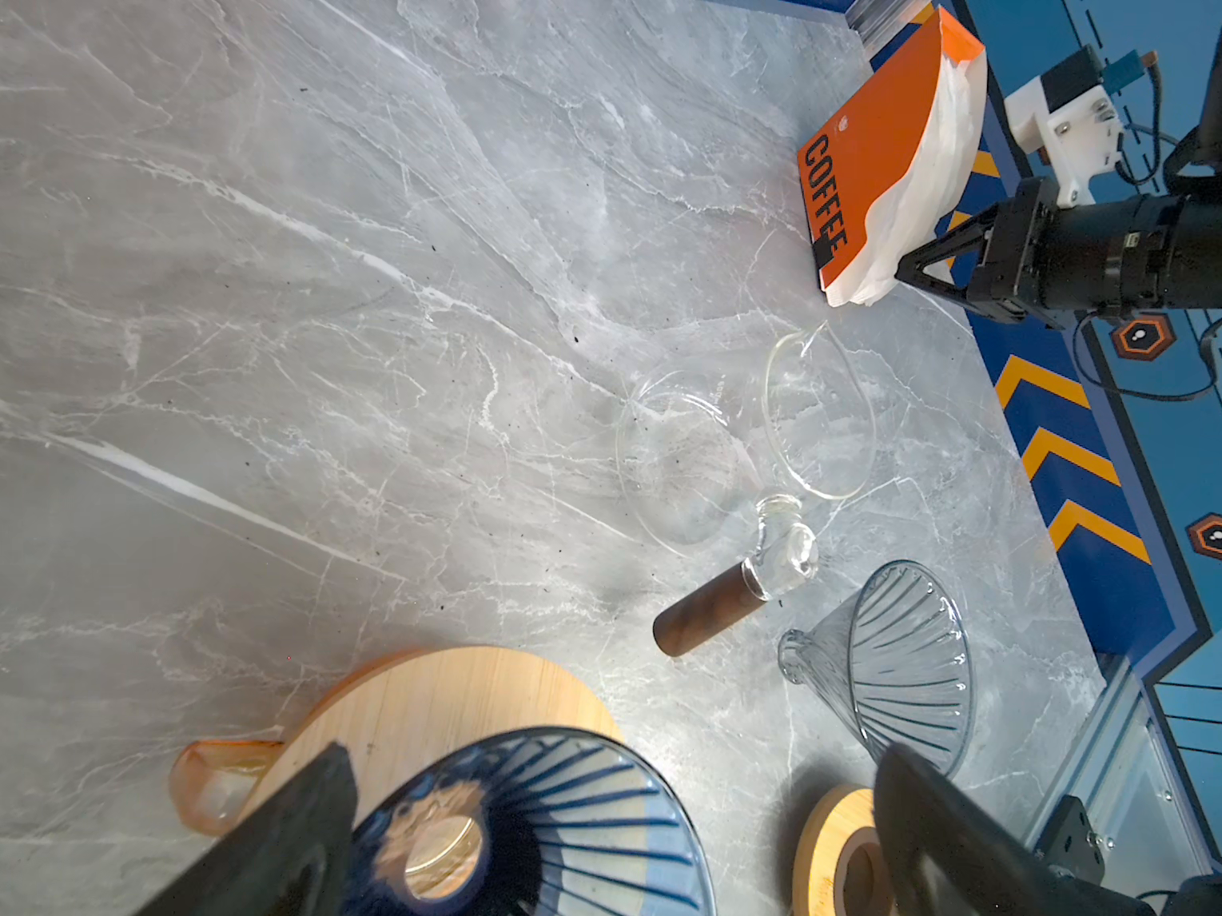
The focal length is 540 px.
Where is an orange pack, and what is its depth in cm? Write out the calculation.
Location: (862, 158)
Edge pixels: (836, 113), (950, 211)
Span in pixels = √((950 - 836)² + (211 - 113)²) = 150 px
True span ≈ 11.5 cm
Distance from the camera = focal length · true span / span in pixels = 540 · 11.5 / 150 = 41.4 cm
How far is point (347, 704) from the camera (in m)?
0.142
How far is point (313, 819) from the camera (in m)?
0.080
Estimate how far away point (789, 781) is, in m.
0.337
